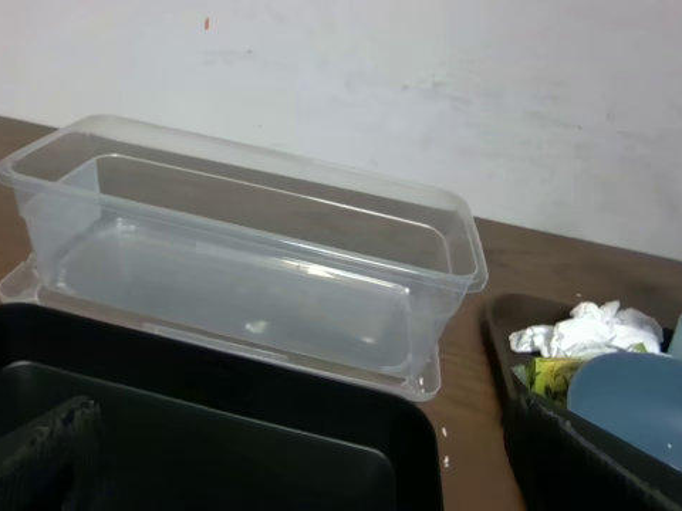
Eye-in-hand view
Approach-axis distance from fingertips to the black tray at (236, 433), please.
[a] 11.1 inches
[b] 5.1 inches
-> [b]
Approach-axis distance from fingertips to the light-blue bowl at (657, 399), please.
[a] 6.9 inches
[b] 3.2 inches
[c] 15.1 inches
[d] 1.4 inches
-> [a]
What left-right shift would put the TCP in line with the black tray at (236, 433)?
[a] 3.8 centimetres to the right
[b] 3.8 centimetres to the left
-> [b]
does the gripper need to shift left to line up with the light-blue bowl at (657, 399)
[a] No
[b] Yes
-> [a]
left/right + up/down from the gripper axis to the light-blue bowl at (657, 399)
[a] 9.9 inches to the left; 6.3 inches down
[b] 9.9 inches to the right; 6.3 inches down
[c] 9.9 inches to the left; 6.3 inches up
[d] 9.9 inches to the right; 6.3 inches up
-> [b]
